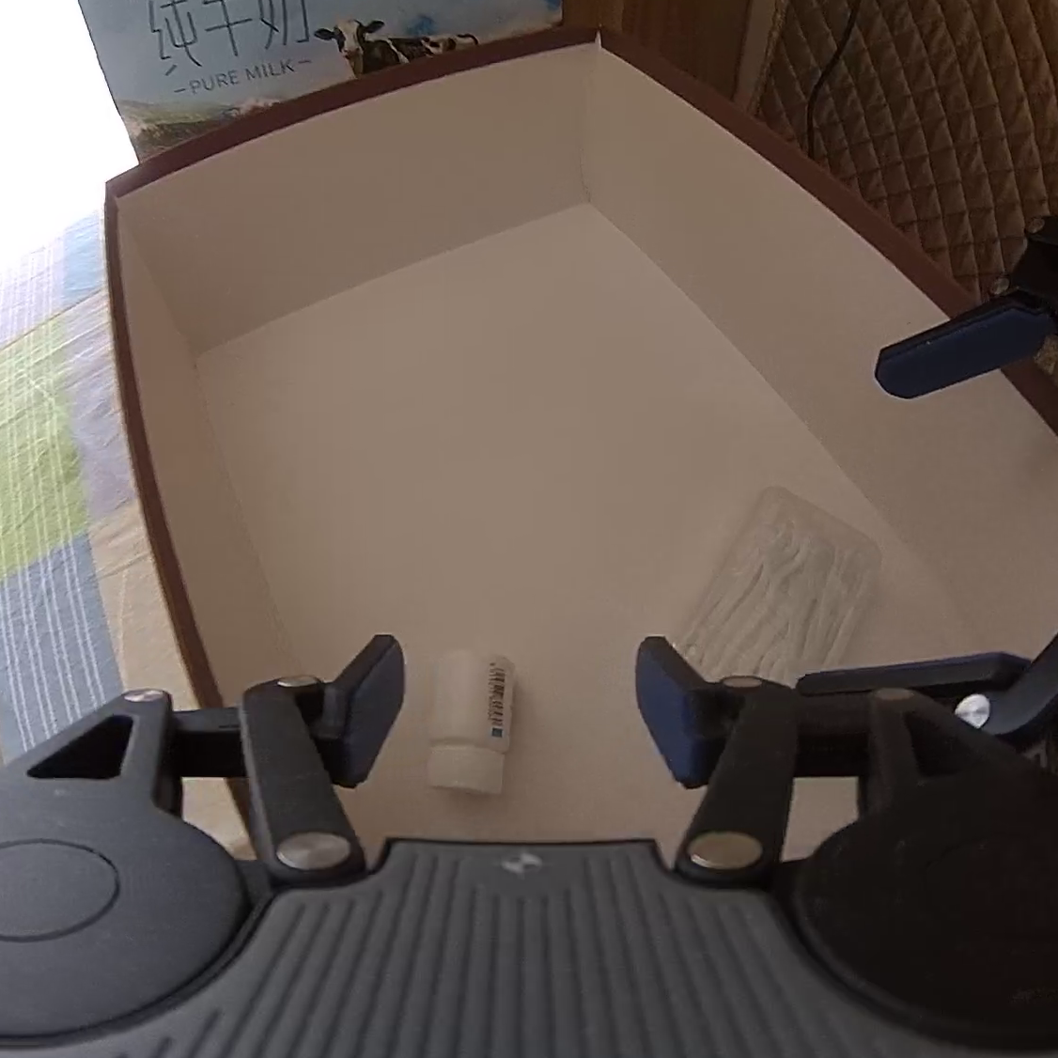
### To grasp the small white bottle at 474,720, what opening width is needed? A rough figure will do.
Just about 26 mm.

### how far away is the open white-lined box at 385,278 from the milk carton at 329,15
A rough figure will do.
About 155 mm.

